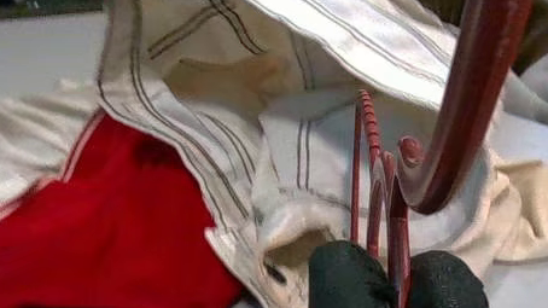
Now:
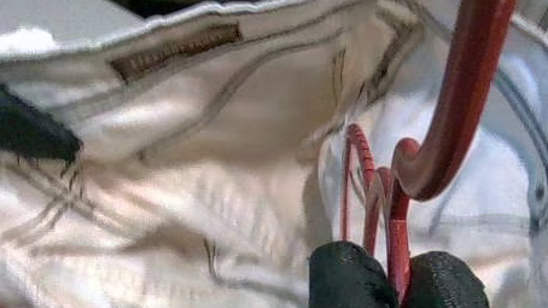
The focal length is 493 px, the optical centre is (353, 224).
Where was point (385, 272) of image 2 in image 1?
on the gripper
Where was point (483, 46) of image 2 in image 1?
on the gripper
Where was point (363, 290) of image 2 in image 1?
on the gripper
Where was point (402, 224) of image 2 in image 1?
on the gripper
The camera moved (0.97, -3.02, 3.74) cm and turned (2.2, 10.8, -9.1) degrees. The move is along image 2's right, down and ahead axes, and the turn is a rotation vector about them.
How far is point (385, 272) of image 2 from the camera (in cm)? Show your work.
In image 1: it moves with the camera, so can't triangulate
Depth by eye ~ 8.6 cm
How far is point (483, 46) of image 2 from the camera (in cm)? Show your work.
In image 1: it moves with the camera, so can't triangulate
Depth by eye ~ 5.9 cm
